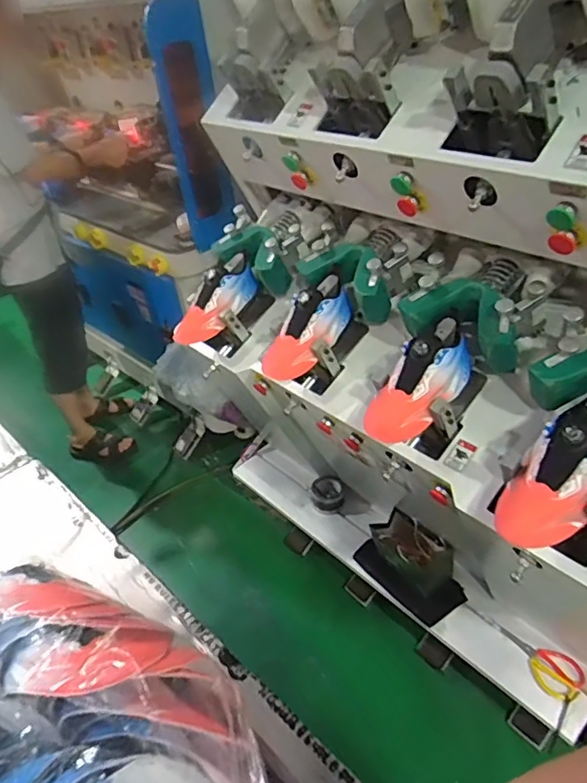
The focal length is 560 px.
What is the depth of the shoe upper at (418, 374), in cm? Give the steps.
Endpoints: (456, 321), (369, 436)
Real size ≈ 25.9 cm
Apparent size = √((456 - 369)² + (436 - 321)²) = 144 px
Depth = focal length · real size / apparent size = 560 · 25.9 / 144 = 100.7 cm
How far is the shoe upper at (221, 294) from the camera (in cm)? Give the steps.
Endpoints: (241, 253), (188, 346)
Real size ≈ 25.2 cm
Apparent size = √((241 - 188)² + (346 - 253)²) = 107 px
Depth = focal length · real size / apparent size = 560 · 25.2 / 107 = 131.9 cm
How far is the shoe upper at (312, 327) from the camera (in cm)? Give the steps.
Endpoints: (338, 276), (267, 376)
Real size ≈ 25.7 cm
Apparent size = √((338 - 267)² + (376 - 276)²) = 123 px
Depth = focal length · real size / apparent size = 560 · 25.7 / 123 = 117.0 cm
